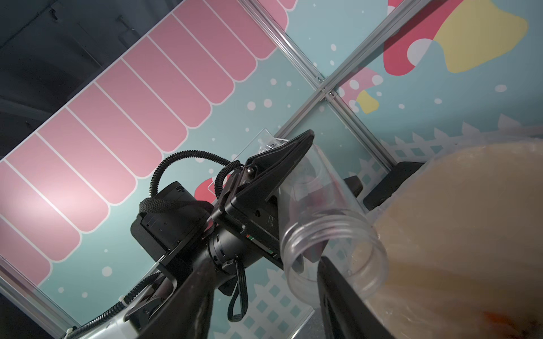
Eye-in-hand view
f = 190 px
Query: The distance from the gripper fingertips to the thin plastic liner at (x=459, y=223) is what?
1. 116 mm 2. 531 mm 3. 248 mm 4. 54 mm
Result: 3. 248 mm
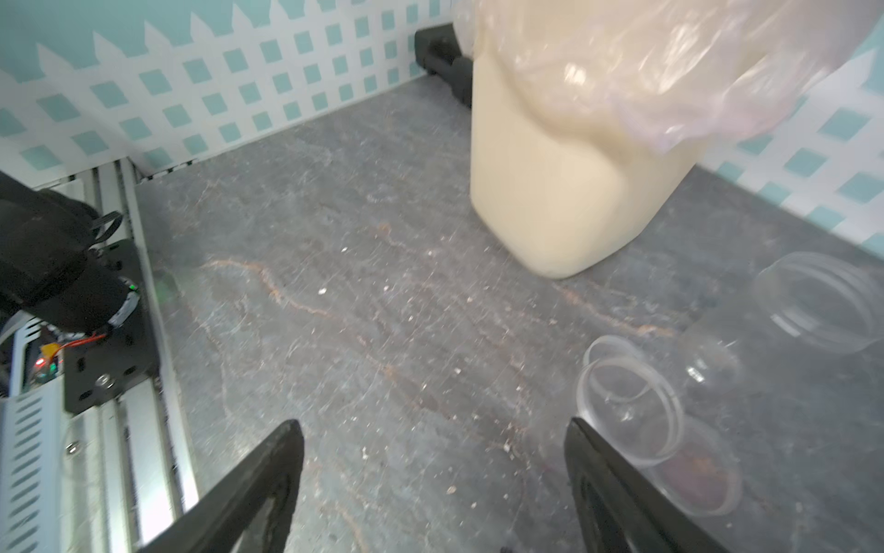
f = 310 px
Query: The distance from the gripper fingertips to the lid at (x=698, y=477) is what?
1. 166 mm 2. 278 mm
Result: 2. 278 mm
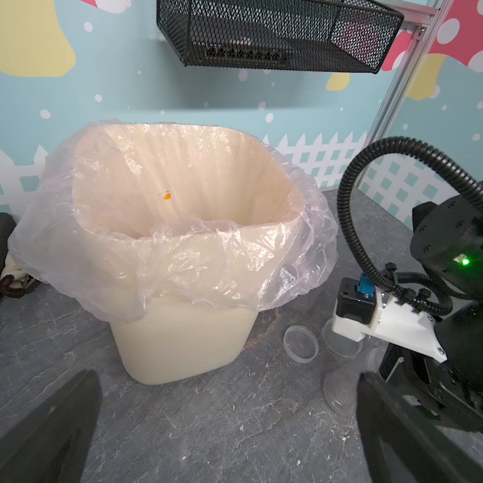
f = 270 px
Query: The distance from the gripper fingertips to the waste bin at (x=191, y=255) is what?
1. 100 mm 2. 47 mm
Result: 1. 100 mm
